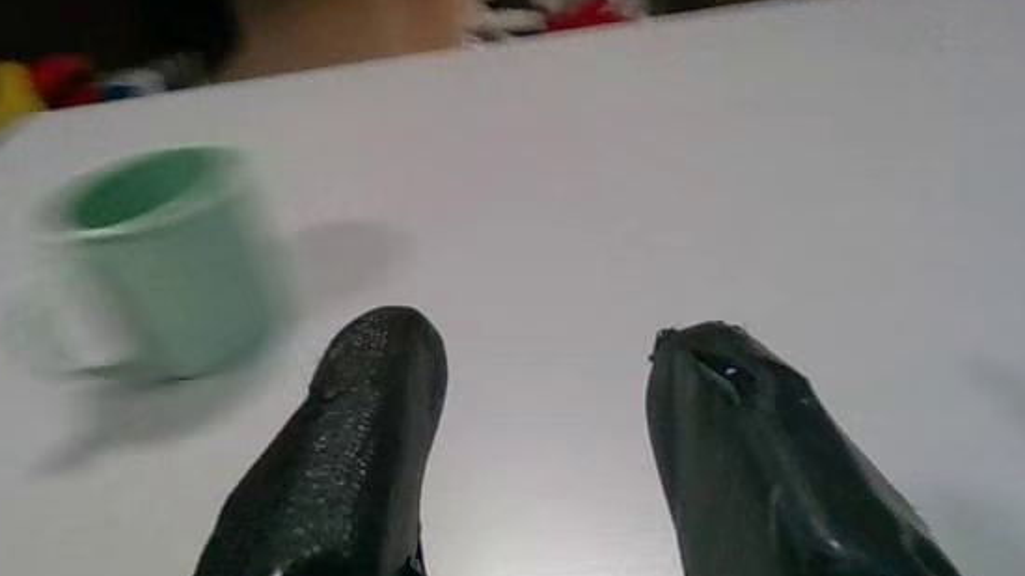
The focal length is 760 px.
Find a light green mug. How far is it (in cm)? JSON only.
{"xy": [155, 230], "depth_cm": 30.1}
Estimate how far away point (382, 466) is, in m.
0.067
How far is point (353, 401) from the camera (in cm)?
7.3
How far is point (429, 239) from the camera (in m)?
0.406
